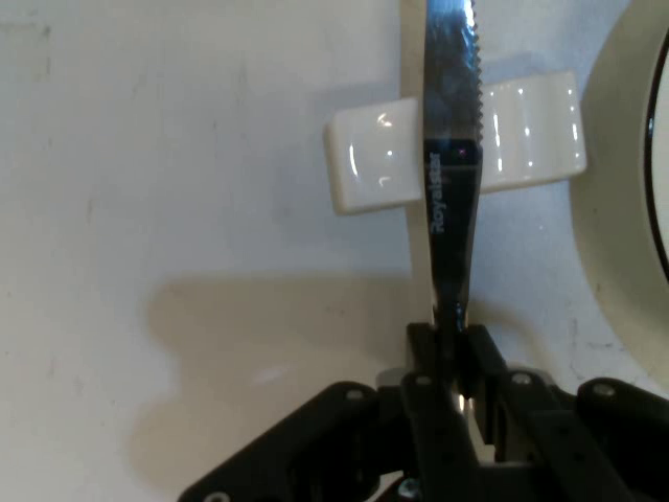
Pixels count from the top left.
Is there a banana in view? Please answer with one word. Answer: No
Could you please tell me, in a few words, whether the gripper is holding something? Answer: Yes, it is.
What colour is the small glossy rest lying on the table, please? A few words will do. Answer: White or off-white
From where this photo was taken, how far away is the knife at (450, 156) in centimeters? Leave out the unit. Answer: 16.6
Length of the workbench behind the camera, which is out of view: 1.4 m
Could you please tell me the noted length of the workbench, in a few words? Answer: 1.4 m
From this vantage point, how far off is the spot at (220, 63) in centimeters? Leave out the unit. Answer: 21.1
